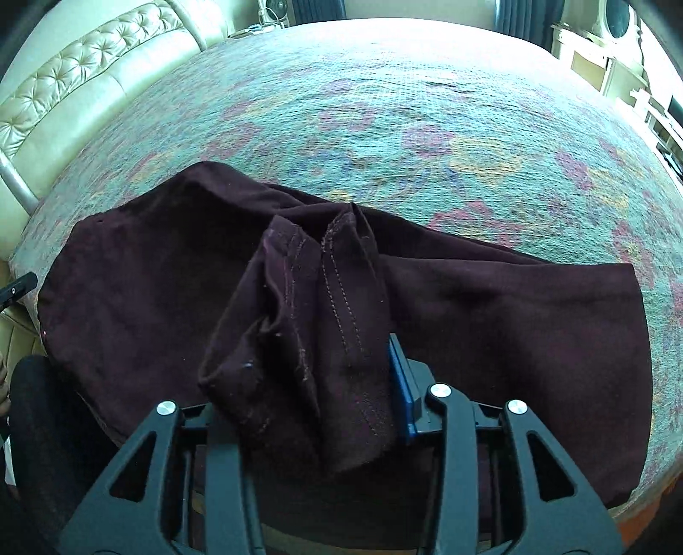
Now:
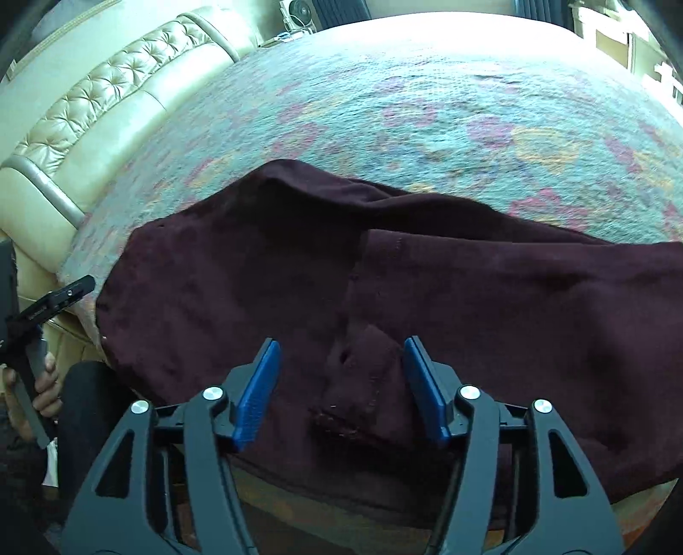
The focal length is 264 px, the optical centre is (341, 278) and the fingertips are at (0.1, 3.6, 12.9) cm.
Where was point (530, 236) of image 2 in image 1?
[448, 252]
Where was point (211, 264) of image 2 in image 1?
[136, 265]
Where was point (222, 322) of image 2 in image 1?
[143, 323]
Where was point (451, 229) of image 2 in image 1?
[365, 241]
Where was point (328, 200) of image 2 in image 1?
[241, 205]
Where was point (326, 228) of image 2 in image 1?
[236, 235]
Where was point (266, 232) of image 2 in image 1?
[184, 236]
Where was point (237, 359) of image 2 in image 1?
[154, 362]
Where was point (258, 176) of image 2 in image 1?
[184, 178]
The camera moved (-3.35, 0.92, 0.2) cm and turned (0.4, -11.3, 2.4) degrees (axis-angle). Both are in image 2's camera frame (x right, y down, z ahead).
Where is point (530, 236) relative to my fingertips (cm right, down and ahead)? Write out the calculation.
Same point in image 1: (448, 252)
Lens distortion: too large to triangulate
Depth by eye ≈ 14.1 cm
Right of the camera ≈ 12.6 cm
Down from the camera ≈ -2.8 cm
From the fingertips = (right, down, depth) - fingertips = (12.6, -2.8, 14.1) - (0.1, 3.6, 12.9) = (12.5, -6.4, 1.2) cm
If I closed now, would that point be between the fingertips? no
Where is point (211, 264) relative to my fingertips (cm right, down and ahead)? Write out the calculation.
Same point in image 1: (136, 265)
Lens distortion: significant, but it mostly cancels in the depth
Without the rotation = (136, 265) rotated by (-0.4, 11.3, -2.4) degrees = (209, 275)
Parallax in y = 275 - 264 = 11 px
Pixels from centre = 275 - 278 = -3 px
Depth = (focal length * move down - pixels from centre * move ahead) / parallax = (264 * 0.92 - (-3) * 0.2) / 11 = (242.88 - (-0.6)) / 11 = 243.48 / 11 = 22.1 cm
Right of the camera ≈ -11.9 cm
Down from the camera ≈ -1.4 cm
From the fingertips = (right, down, depth) - fingertips = (-11.9, -1.4, 22.1) - (0.1, 3.6, 12.9) = (-12.0, -5.0, 9.2) cm
If I closed now, would that point be between the fingertips? no
